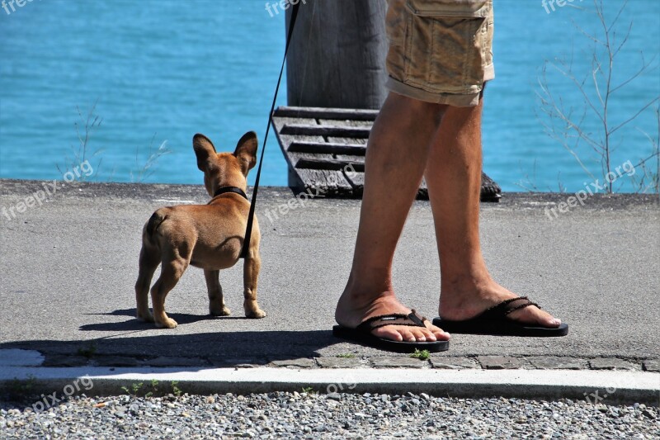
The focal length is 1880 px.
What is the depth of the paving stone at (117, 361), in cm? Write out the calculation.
Edge pixels: (95, 360), (139, 361)
Physical size ≈ 13.6 cm
Size in pixels = √((139 - 95)² + (361 - 360)²) = 44 px
Depth = focal length · physical size / size in pixels = 1880 · 13.6 / 44 = 581.1 cm
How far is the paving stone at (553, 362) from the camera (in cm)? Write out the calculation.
Edge pixels: (530, 362), (584, 363)
Physical size ≈ 17.5 cm
Size in pixels = √((584 - 530)² + (363 - 362)²) = 54 px
Depth = focal length · physical size / size in pixels = 1880 · 17.5 / 54 = 609.3 cm
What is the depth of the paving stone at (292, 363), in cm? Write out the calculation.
Edge pixels: (269, 362), (315, 362)
Physical size ≈ 14.3 cm
Size in pixels = 315 - 269 = 46 px
Depth = focal length · physical size / size in pixels = 1880 · 14.3 / 46 = 584.4 cm
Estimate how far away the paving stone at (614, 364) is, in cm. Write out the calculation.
Edge pixels: (588, 363), (633, 364)
Physical size ≈ 14.4 cm
Size in pixels = √((633 - 588)² + (364 - 363)²) = 45 px
Depth = focal length · physical size / size in pixels = 1880 · 14.4 / 45 = 601.6 cm
